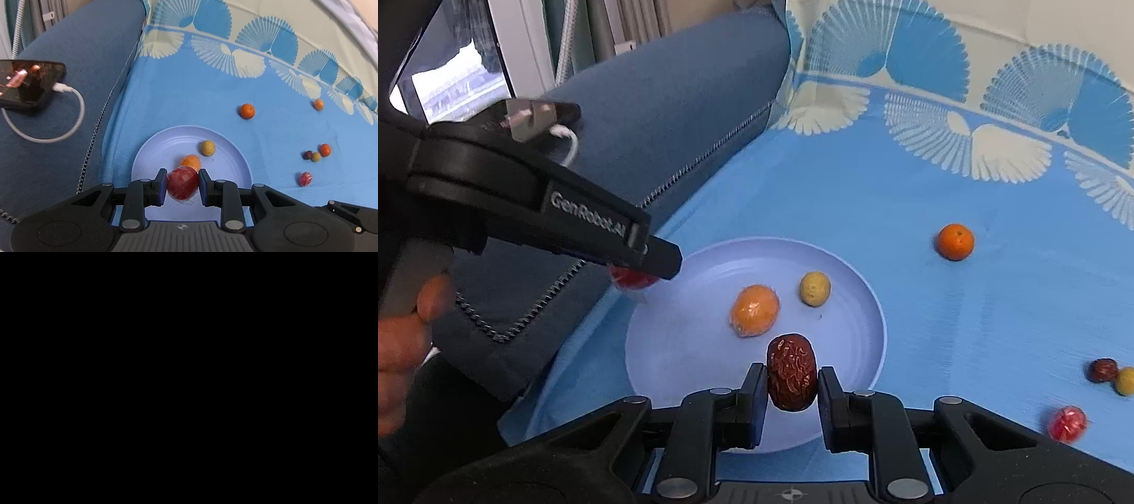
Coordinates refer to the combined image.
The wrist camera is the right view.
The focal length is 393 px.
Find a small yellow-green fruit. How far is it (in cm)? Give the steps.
Pixel: (815, 288)
Endpoints: (809, 306), (820, 272)
Apparent size = sqrt((820 - 809)^2 + (306 - 272)^2) = 36 px
Real size: about 3.0 cm
Distance from the camera = focal length * real size / apparent size = 393 * 3.0 / 36 = 32.8 cm
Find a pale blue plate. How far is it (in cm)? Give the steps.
Pixel: (672, 351)
Endpoints: (628, 329), (880, 307)
Apparent size = sqrt((880 - 628)^2 + (329 - 307)^2) = 253 px
Real size: about 20.5 cm
Distance from the camera = focal length * real size / apparent size = 393 * 20.5 / 253 = 31.8 cm
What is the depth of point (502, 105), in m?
0.304
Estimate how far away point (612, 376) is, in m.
0.288
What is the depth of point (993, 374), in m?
0.286
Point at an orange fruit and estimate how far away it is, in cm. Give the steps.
Pixel: (753, 308)
Endpoints: (740, 336), (768, 287)
Apparent size = sqrt((768 - 740)^2 + (336 - 287)^2) = 56 px
Real size: about 4.5 cm
Distance from the camera = focal length * real size / apparent size = 393 * 4.5 / 56 = 31.6 cm
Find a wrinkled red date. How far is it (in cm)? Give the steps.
Pixel: (791, 371)
Endpoints: (790, 333), (794, 411)
Apparent size = sqrt((794 - 790)^2 + (411 - 333)^2) = 78 px
Real size: about 2.6 cm
Distance from the camera = focal length * real size / apparent size = 393 * 2.6 / 78 = 13.1 cm
